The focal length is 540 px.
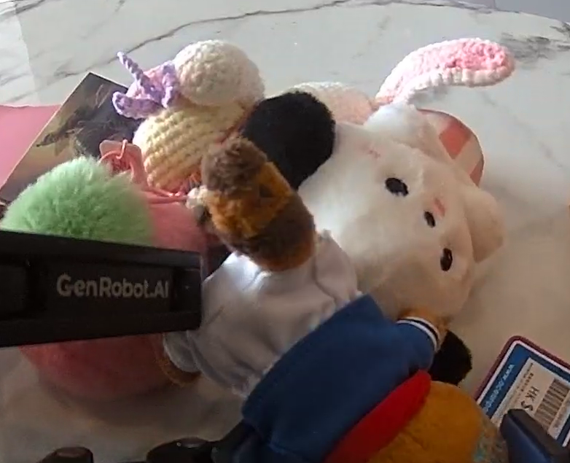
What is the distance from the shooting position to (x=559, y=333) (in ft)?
0.649

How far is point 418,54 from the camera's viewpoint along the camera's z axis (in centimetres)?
21.6

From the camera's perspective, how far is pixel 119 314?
0.106 metres

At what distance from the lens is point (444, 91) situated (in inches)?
12.74

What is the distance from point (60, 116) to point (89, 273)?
175 mm

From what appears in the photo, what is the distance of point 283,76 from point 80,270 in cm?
26.8

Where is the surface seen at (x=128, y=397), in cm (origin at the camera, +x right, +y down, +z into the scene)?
(-6.1, 6.0, 19.3)

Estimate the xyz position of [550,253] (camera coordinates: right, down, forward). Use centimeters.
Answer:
(11.9, 0.8, 22.7)

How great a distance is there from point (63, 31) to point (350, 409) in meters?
0.446

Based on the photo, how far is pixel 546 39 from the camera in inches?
14.98

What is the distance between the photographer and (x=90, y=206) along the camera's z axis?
0.163 meters

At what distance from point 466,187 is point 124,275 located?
120mm

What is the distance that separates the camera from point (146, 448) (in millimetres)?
179

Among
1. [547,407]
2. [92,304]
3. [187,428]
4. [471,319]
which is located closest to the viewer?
[92,304]

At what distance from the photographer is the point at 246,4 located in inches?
16.97

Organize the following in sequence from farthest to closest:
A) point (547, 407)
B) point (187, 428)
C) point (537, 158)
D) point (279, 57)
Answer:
point (279, 57), point (537, 158), point (187, 428), point (547, 407)

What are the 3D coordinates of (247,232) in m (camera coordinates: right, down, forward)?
(-0.007, 0.000, 0.101)

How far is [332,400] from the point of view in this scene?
0.102 metres

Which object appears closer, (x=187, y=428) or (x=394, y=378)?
(x=394, y=378)

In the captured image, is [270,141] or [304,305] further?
[270,141]

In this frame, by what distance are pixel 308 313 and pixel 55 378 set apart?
4.87 inches

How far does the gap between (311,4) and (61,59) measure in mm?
205

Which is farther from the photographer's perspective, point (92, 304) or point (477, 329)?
point (477, 329)
